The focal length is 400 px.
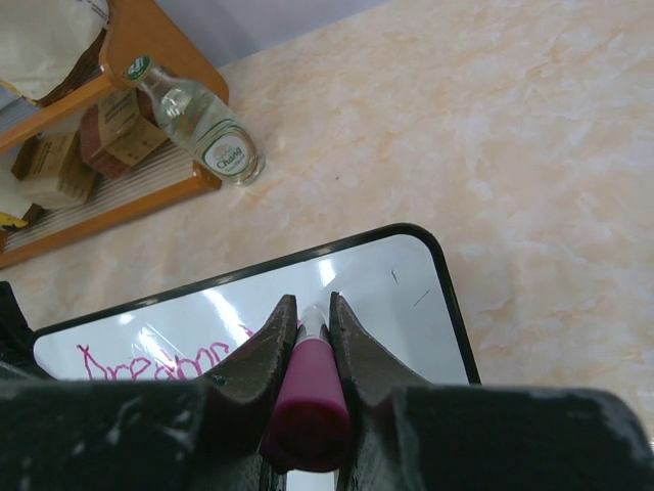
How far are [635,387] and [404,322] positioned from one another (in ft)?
0.531

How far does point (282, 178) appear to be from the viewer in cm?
45.5

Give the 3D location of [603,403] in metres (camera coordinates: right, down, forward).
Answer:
(0.024, 0.014, 0.035)

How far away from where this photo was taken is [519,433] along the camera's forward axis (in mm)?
33

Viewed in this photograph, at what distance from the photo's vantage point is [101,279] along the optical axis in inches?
21.13

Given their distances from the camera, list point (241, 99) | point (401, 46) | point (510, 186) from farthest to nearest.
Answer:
1. point (241, 99)
2. point (401, 46)
3. point (510, 186)

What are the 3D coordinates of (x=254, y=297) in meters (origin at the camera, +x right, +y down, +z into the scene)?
(-0.041, 0.028, 0.230)

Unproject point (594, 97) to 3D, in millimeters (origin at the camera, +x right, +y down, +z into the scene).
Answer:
(221, -125, 327)

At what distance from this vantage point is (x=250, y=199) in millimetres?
465

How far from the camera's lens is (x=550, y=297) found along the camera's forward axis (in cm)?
28.5

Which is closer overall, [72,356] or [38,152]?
[72,356]

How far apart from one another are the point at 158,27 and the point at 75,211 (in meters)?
0.324

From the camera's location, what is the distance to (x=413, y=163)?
15.07 inches

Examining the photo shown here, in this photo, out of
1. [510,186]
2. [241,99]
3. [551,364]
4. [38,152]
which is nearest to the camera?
[551,364]

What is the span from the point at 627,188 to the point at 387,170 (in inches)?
7.63

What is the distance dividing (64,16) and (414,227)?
15.47 inches

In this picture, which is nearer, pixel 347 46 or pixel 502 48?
pixel 502 48

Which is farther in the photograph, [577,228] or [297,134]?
[297,134]

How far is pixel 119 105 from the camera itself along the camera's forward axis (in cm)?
54.1

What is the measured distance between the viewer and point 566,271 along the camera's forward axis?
287 mm

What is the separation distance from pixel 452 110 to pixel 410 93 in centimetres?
5.5

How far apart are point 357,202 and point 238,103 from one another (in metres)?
0.264

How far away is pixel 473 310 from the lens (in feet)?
1.004
